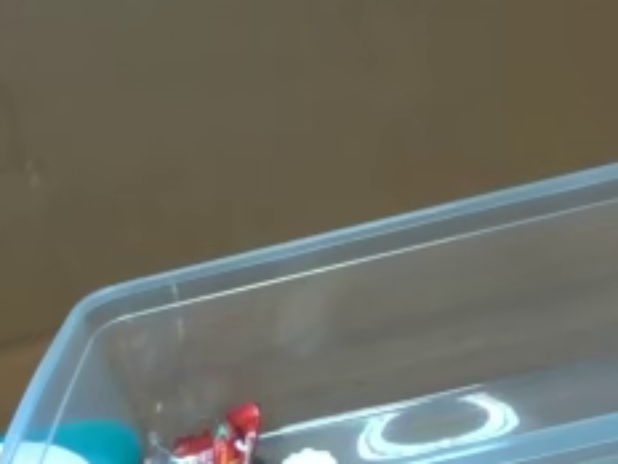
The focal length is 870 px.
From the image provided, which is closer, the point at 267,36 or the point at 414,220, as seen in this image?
the point at 414,220

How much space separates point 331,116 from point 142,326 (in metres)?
0.235

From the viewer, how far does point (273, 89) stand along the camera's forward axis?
58.9 centimetres

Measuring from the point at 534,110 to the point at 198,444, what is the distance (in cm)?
33.6

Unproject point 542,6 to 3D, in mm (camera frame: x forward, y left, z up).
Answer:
(584, -153, 147)

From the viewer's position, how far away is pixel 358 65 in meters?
0.588

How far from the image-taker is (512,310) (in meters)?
0.439

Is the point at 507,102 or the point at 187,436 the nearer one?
the point at 187,436

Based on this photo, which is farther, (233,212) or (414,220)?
(233,212)

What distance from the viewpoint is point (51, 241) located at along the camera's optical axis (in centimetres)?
61.6

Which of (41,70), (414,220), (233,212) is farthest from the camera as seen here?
(233,212)

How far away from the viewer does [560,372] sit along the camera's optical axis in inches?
17.42

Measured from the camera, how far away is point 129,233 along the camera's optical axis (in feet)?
2.027

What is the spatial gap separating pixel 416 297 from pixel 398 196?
0.641 ft

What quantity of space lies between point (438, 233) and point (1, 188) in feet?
1.071

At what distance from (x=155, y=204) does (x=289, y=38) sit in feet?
0.482

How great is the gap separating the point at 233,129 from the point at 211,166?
0.030 meters

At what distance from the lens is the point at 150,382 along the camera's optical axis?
1.435 ft

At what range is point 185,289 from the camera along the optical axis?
428 millimetres

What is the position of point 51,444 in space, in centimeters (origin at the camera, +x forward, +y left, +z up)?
(33.6, 10.2, -8.4)

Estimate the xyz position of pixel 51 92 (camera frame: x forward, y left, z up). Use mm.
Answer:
(577, 172, 93)

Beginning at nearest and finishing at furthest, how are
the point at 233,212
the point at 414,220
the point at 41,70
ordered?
the point at 414,220 → the point at 41,70 → the point at 233,212

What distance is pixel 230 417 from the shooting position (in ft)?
1.389
